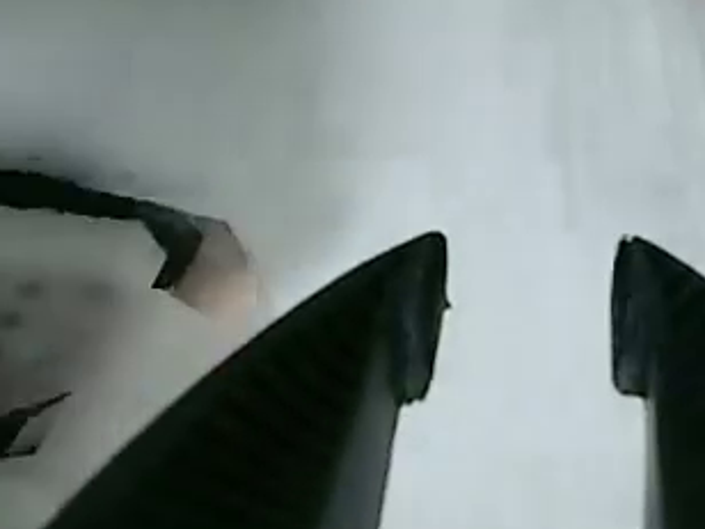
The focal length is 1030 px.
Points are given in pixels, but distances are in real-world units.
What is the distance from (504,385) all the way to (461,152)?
54 millimetres

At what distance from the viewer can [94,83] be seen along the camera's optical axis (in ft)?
0.638

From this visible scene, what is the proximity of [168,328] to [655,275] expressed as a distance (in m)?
0.113

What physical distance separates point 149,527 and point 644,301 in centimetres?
6.3

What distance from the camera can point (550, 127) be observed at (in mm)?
186

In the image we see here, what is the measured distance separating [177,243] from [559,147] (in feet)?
0.254

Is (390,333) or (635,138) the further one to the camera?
(635,138)

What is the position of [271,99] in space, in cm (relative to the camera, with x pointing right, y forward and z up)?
(-1.5, 19.1, 3.0)

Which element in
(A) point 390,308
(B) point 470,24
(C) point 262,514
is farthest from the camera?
(B) point 470,24

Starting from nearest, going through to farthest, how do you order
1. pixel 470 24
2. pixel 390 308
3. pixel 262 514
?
pixel 262 514 < pixel 390 308 < pixel 470 24

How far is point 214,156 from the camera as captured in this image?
199mm

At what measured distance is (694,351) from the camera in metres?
0.113

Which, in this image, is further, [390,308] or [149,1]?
[149,1]

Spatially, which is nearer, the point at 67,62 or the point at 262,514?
the point at 262,514

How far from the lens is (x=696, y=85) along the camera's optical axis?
0.584 ft

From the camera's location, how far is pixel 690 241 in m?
0.197

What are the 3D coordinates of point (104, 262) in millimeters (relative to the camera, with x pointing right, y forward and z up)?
(-46, 205, 1)

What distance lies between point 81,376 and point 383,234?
63mm

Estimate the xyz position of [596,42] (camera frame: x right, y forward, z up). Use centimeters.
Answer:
(4.3, 17.7, 3.9)

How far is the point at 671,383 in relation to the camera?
108mm

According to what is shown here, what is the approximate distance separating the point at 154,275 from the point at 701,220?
10.6cm

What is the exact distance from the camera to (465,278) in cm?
20.7

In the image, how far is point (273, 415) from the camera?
110 millimetres
